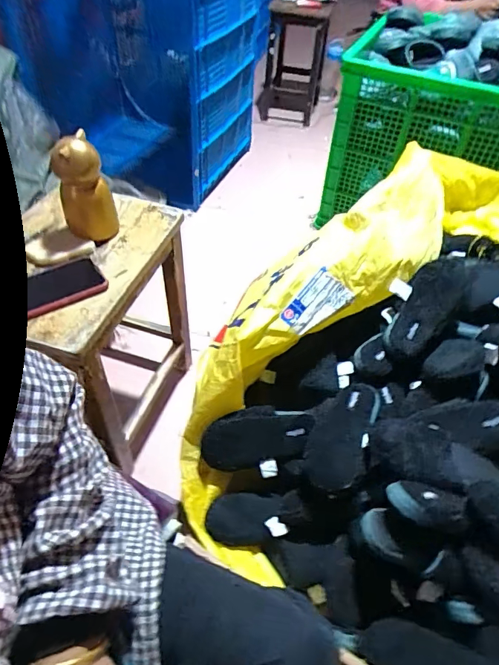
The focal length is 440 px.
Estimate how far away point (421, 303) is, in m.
0.834
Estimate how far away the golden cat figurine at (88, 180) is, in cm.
68.3
